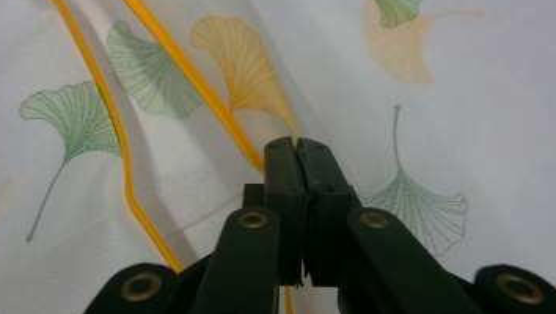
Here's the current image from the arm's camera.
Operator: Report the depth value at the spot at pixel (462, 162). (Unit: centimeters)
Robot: 16.8 cm
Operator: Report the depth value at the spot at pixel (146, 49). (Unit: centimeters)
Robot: 14.0 cm
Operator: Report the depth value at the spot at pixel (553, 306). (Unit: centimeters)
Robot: 5.7 cm
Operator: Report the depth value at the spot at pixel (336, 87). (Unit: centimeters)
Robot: 16.5 cm
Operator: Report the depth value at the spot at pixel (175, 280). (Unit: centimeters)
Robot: 6.1 cm
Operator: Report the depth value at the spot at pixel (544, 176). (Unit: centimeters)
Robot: 16.7 cm
